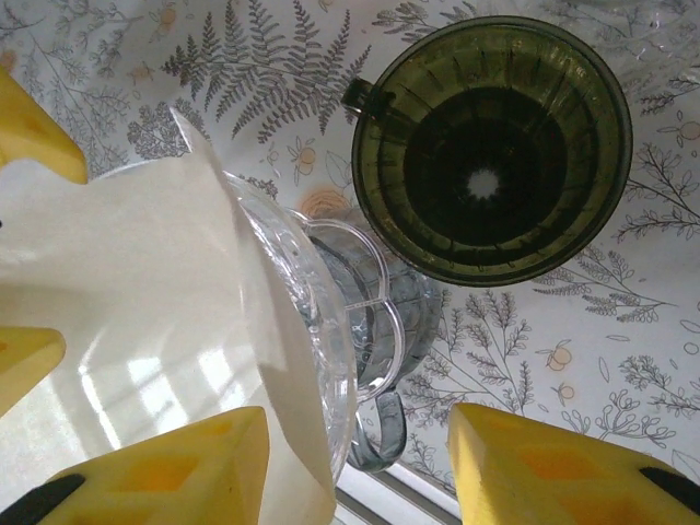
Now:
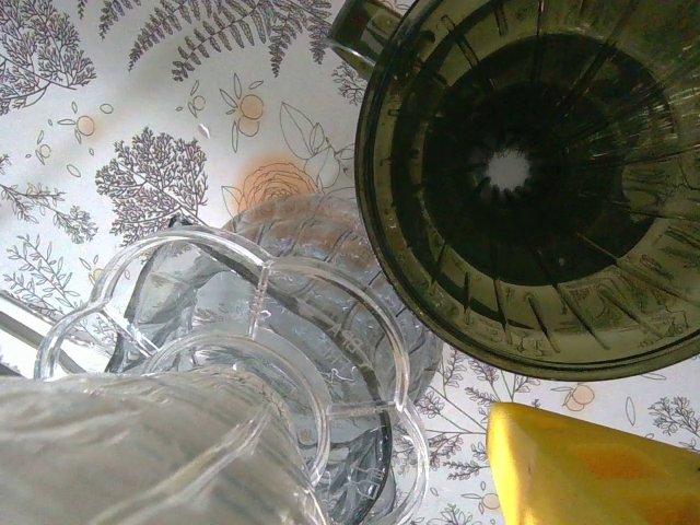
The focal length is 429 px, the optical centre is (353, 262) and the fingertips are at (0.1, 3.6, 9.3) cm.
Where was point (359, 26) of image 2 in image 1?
[356, 95]
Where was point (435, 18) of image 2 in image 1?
[392, 83]
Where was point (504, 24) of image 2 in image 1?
[439, 84]
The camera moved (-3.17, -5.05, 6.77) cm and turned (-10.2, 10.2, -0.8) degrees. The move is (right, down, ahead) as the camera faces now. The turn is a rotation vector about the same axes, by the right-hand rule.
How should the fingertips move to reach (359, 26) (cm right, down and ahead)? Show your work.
Match in image 1: (356, 95)
Lens distortion: small
Without the rotation = (356, 95) rotated by (10.2, -10.2, 0.8) degrees = (279, -5)
Parallax in x = 279 - 359 = -80 px
Pixels from centre = 279 - 353 = -74 px
Depth = (focal length * move right - pixels from centre * move ahead) / parallax = (429 * (-3.17) - (-74) * 6.77) / (-80) = (-1359.93 - (-500.98)) / (-80) = -858.95 / (-80) = 10.7 cm
Right of the camera = (x - centre x) * depth / focal length = (359 - 353) * 10.7 / 429 = 0.1 cm
Down from the camera = (y - centre y) * depth / focal length = (26 - 262) * 10.7 / 429 = -5.9 cm
From the fingertips = (right, down, depth) - fingertips = (0.1, -5.9, 10.7) - (0.1, 3.6, 9.3) = (0.0, -9.5, 1.4) cm
If I closed now, would that point be between the fingertips? no
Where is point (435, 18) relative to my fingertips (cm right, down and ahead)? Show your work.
Match in image 1: (392, 83)
Lens distortion: small
Without the rotation = (392, 83) rotated by (10.2, -10.2, 0.8) degrees = (319, -15)
Parallax in x = 319 - 435 = -116 px
Pixels from centre = 319 - 353 = -34 px
Depth = (focal length * move right - pixels from centre * move ahead) / parallax = (429 * (-3.17) - (-34) * 6.77) / (-116) = (-1359.93 - (-230.18)) / (-116) = -1129.75 / (-116) = 9.7 cm
Right of the camera = (x - centre x) * depth / focal length = (435 - 353) * 9.7 / 429 = 1.9 cm
Down from the camera = (y - centre y) * depth / focal length = (18 - 262) * 9.7 / 429 = -5.5 cm
From the fingertips = (right, down, depth) - fingertips = (1.9, -5.5, 9.7) - (0.1, 3.6, 9.3) = (1.8, -9.1, 0.4) cm
If I closed now, would that point be between the fingertips? no
